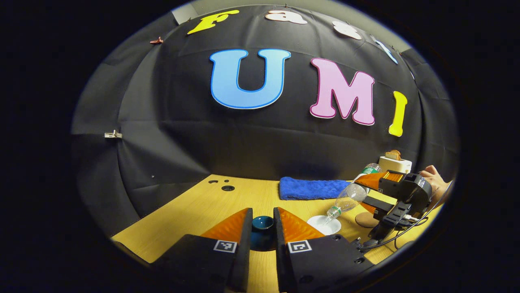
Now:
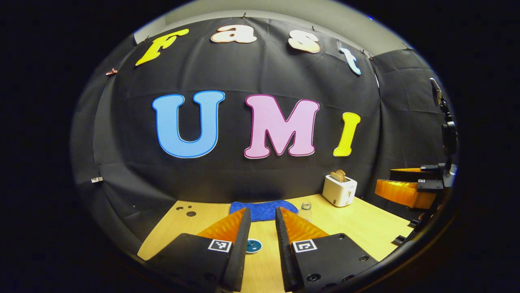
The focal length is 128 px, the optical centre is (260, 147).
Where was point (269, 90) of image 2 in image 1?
[330, 58]
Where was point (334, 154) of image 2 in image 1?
[390, 131]
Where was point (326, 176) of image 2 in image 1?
[381, 156]
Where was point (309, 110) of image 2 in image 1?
[367, 81]
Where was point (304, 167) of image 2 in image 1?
[363, 140]
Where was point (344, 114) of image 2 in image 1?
[394, 92]
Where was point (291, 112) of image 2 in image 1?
[352, 79]
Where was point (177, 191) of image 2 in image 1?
[215, 162]
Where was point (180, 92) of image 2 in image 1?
[243, 48]
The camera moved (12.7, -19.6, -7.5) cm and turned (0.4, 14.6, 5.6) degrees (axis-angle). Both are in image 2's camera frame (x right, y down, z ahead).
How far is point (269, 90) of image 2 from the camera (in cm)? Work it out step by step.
In image 1: (330, 58)
Lens distortion: too large to triangulate
Depth by eye ≈ 52.5 cm
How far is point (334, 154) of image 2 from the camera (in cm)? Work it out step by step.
In image 1: (390, 131)
Lens distortion: too large to triangulate
Depth by eye ≈ 64.4 cm
